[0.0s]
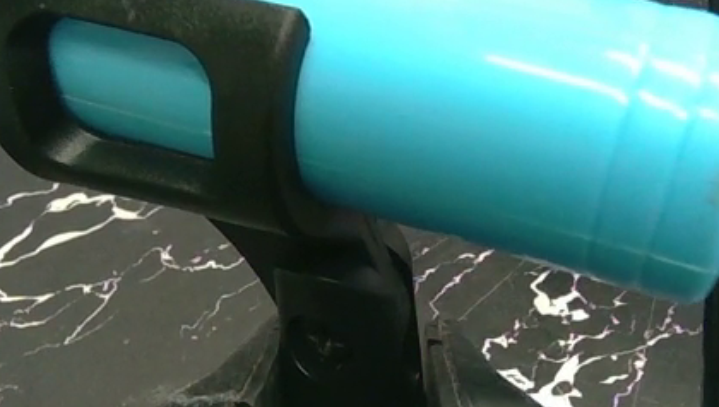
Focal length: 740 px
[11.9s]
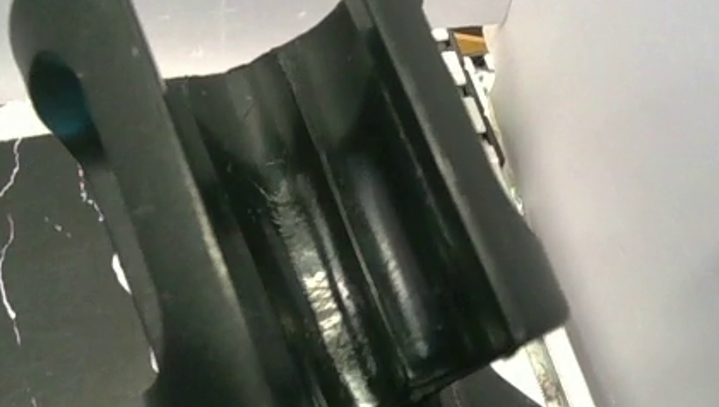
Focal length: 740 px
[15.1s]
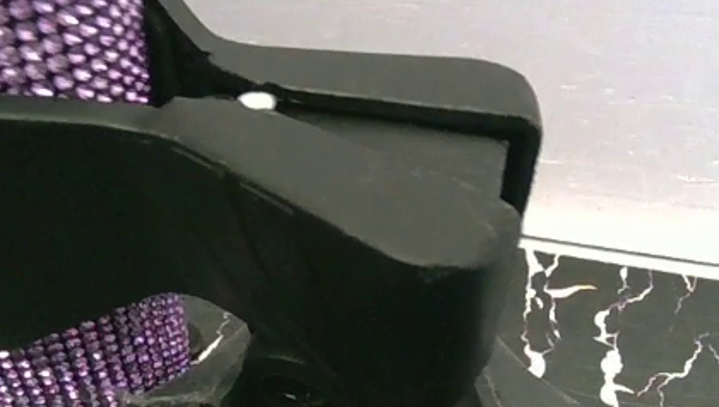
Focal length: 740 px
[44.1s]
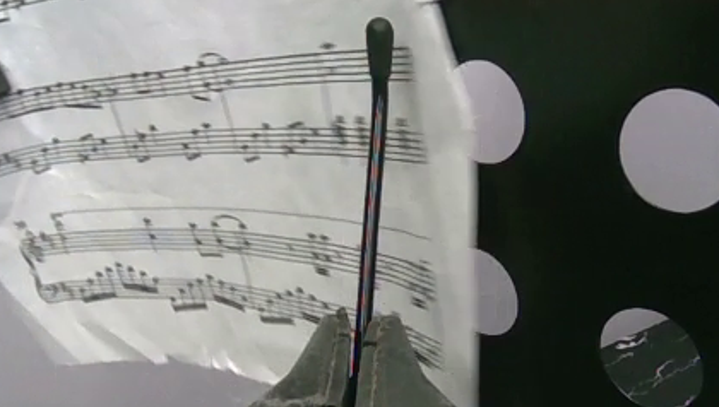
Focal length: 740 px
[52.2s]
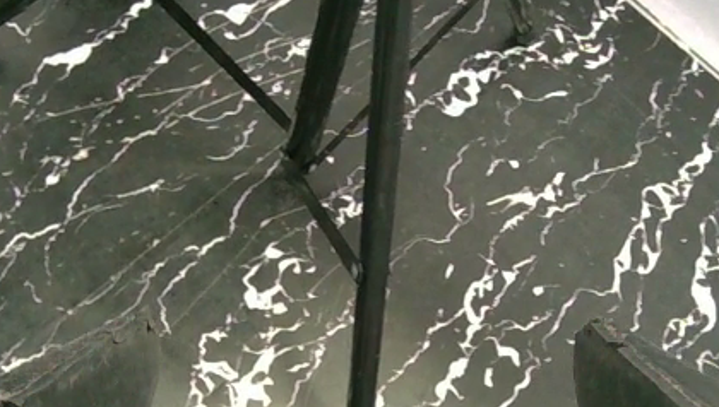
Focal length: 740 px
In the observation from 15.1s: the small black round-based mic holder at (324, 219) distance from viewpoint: 6.9 centimeters
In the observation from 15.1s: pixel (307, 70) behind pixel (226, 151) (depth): 2.0 centimeters
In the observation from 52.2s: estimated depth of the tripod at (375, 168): 27.9 centimeters
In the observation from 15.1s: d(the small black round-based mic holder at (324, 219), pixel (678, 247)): 33.4 centimeters
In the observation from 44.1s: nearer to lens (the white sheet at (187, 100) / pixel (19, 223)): The white sheet at (187, 100)
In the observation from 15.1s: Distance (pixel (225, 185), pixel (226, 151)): 0.3 centimeters
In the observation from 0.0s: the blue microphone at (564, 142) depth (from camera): 7.5 centimeters
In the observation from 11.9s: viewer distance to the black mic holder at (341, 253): 7.4 centimeters
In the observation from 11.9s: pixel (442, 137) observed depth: 7.0 centimeters
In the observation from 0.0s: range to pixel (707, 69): 7.4 centimeters
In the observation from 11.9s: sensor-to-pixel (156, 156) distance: 6.8 centimeters
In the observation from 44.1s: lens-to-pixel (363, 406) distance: 9.6 centimeters
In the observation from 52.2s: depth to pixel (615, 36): 57.6 centimeters
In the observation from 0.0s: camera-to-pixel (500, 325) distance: 32.2 centimeters
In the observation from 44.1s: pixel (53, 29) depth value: 23.6 centimeters
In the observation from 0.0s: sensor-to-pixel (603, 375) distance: 29.9 centimeters
